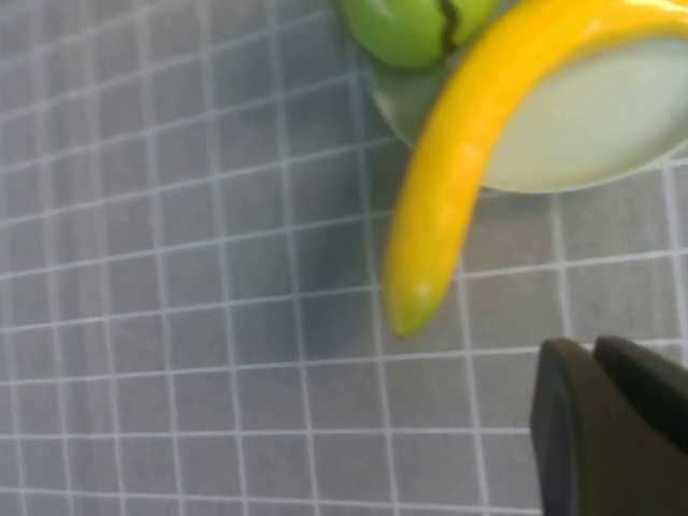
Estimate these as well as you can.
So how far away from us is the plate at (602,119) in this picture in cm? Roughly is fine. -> 30 cm
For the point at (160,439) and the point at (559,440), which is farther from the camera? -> The point at (160,439)
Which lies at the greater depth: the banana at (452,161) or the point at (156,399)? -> The point at (156,399)
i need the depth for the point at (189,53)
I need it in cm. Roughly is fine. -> 40 cm
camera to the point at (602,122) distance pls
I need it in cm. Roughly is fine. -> 30 cm
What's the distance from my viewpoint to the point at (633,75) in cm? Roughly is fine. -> 29 cm
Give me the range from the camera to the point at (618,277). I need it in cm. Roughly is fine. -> 30 cm
